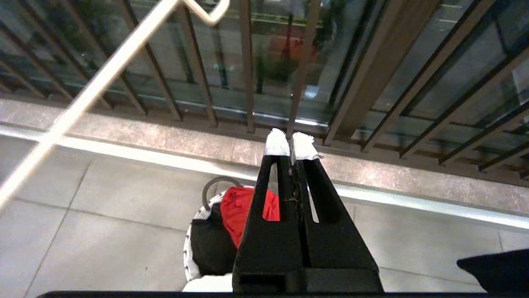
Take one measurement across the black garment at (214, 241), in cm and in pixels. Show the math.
Real span ~ 11.1 cm
Edges: (192, 249), (229, 236)
Apparent span = sqrt((229 - 192)**2 + (249 - 236)**2) = 39 px
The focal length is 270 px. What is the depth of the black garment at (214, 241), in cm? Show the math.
Depth = focal length * real span / apparent span = 270 * 11.1 / 39 = 76.8 cm
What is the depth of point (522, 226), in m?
1.002
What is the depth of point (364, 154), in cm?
91.8
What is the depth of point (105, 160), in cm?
122.9
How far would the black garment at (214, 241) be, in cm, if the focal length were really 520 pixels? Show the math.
Depth = focal length * real span / apparent span = 520 * 11.1 / 39 = 148.0 cm
